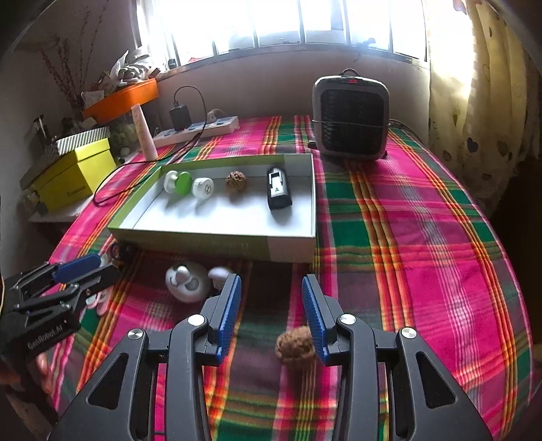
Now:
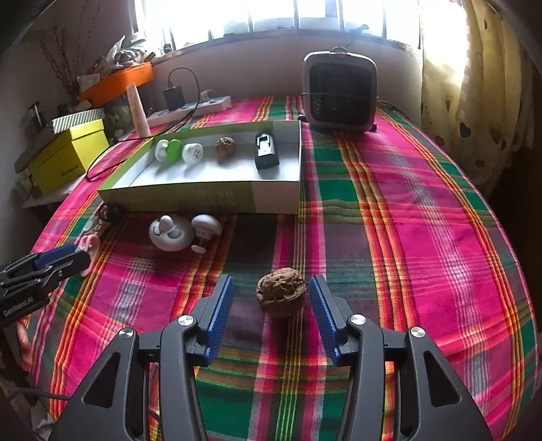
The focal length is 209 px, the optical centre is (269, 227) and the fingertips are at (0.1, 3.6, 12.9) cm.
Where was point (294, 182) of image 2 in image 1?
[309, 237]
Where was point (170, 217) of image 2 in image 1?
[186, 268]
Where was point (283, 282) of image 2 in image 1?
[300, 343]
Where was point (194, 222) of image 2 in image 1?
[211, 274]
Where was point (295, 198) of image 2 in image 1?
[309, 248]
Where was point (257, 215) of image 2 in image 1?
[272, 265]
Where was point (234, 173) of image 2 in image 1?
[247, 214]
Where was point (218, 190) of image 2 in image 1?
[233, 241]
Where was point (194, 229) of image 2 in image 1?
[210, 280]
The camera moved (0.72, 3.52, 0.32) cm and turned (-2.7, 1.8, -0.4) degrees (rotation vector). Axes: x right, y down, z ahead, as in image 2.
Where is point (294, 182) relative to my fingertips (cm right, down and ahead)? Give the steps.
In image 1: (309, 237)
Lens distortion: small
Corrected for the turn = (309, 237) rotated by (2.7, -1.8, 0.4) degrees = (302, 227)
Parallax in y = 227 - 182 = 45 px
Pixels from centre = 227 - 227 = 0 px
Depth = (focal length × move down - pixels from centre × move ahead) / parallax = (209 × 3.52 - 0 × 0.32) / 45 = (735.68 - 0) / 45 = 735.68 / 45 = 16.3 cm
Right of the camera = (x - centre x) × depth / focal length = (294 - 269) × 16.3 / 209 = 1.9 cm
Down from the camera = (y - centre y) × depth / focal length = (182 - 227) × 16.3 / 209 = -3.5 cm
From the fingertips = (right, down, depth) - fingertips = (1.9, -3.5, 16.3) - (0.1, 3.6, 12.9) = (1.8, -7.1, 3.4) cm
Between the fingers? no
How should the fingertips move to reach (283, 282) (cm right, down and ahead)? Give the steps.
In image 1: (300, 343)
Lens distortion: too large to triangulate
Depth by eye ≈ 11.0 cm
Right of the camera = (x - centre x) × depth / focal length = (283 - 269) × 11.0 / 209 = 0.7 cm
Down from the camera = (y - centre y) × depth / focal length = (282 - 227) × 11.0 / 209 = 2.9 cm
From the fingertips = (right, down, depth) - fingertips = (0.7, 2.9, 11.0) - (0.1, 3.6, 12.9) = (0.6, -0.7, -1.9) cm
Between the fingers? maybe
